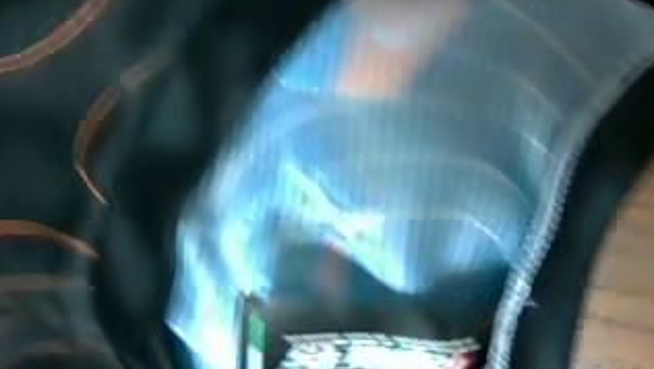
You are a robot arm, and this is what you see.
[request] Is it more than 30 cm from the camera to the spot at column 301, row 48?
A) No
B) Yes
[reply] A
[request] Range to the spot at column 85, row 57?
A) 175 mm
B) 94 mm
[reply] A
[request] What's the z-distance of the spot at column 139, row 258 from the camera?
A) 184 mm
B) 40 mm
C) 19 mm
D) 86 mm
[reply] A
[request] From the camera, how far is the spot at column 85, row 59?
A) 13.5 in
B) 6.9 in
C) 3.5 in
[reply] B
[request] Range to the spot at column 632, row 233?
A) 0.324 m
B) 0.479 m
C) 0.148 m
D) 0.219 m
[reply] C
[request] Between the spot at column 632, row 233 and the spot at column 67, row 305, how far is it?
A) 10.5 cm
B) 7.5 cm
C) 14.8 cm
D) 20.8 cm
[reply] C
